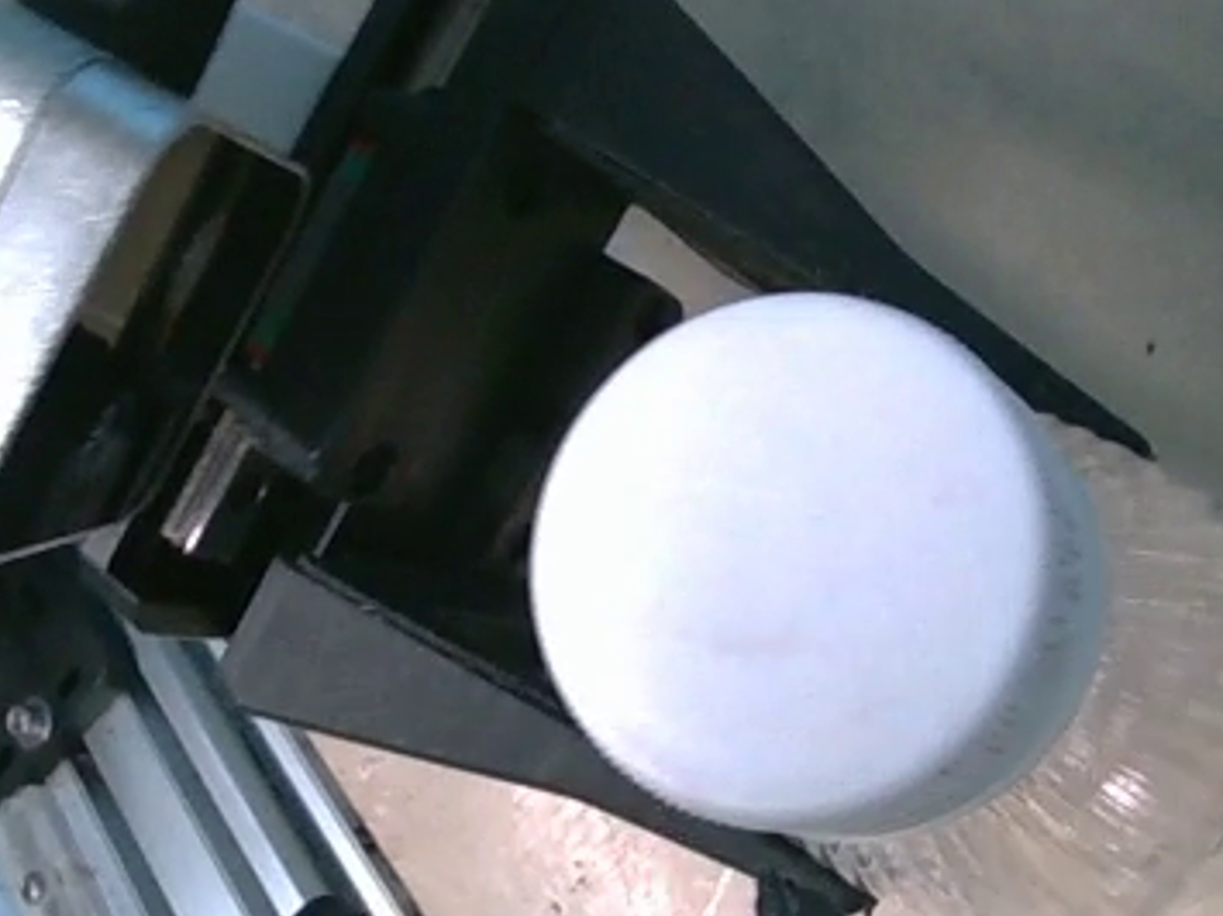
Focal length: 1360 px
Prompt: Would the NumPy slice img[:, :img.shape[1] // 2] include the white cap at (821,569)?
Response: No.

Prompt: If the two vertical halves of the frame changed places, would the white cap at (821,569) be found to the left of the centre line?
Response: Yes.

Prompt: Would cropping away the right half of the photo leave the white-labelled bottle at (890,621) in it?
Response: No.

